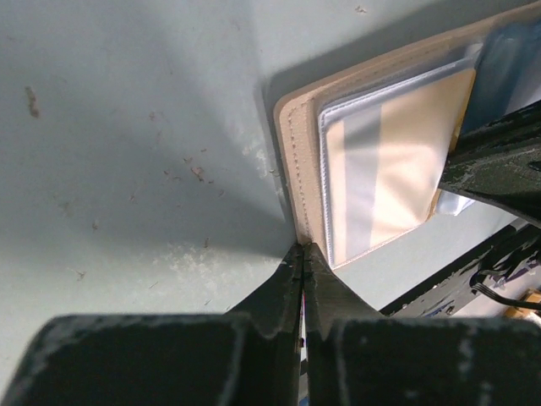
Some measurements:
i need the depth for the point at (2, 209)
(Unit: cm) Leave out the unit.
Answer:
8.2
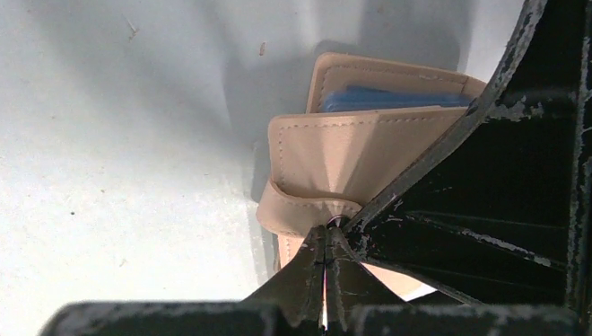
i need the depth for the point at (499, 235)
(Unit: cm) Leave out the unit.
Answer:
9.9
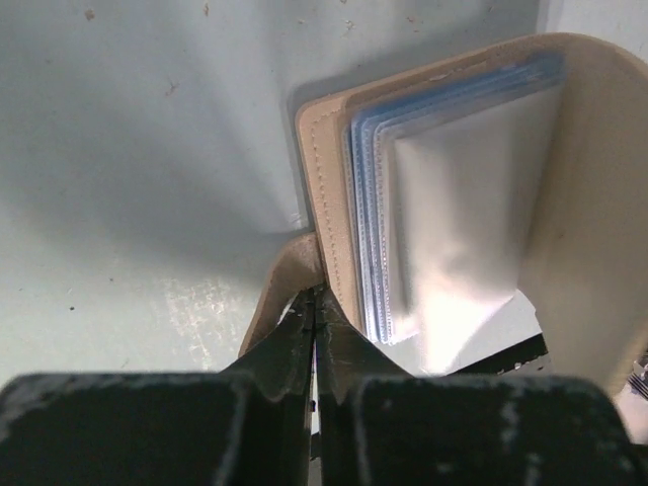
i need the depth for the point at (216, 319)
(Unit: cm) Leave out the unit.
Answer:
14.0
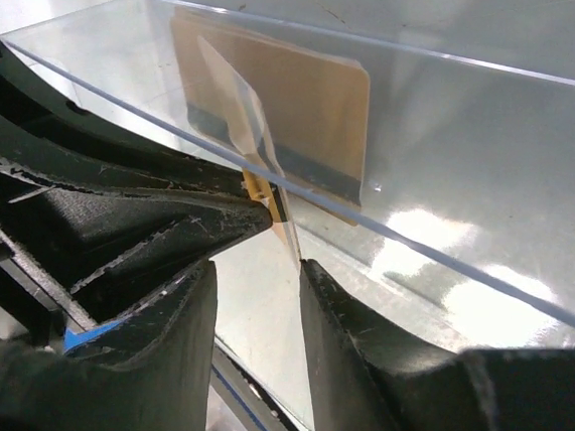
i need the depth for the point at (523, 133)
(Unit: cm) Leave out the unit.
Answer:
10.3
